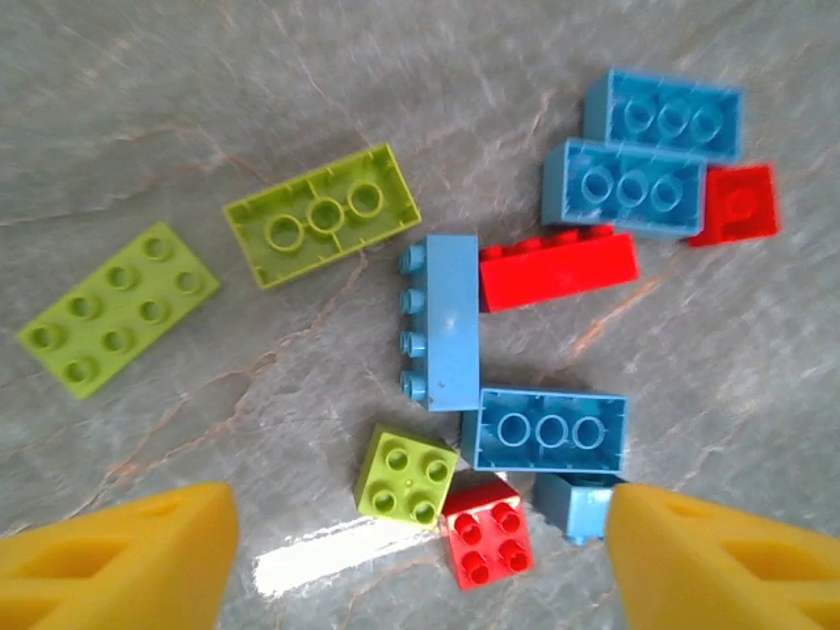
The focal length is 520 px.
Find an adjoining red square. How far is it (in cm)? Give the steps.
Position in the image: (487, 528)
Opposite edges: (448, 543), (526, 520)
Apparent size = √((526 − 448)² + (543 − 520)²) = 81 px
True size ≈ 3.2 cm
Depth = focal length × true size / apparent size = 520 × 3.2 / 81 = 20.5 cm
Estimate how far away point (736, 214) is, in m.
0.223
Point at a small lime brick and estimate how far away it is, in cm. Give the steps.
Position in the image: (408, 475)
Opposite edges: (391, 519), (417, 440)
Apparent size = √((417 − 391)² + (519 − 440)²) = 83 px
True size ≈ 3.1 cm
Depth = focal length × true size / apparent size = 520 × 3.1 / 83 = 19.4 cm
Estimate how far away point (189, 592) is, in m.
0.076
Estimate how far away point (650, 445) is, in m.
0.238
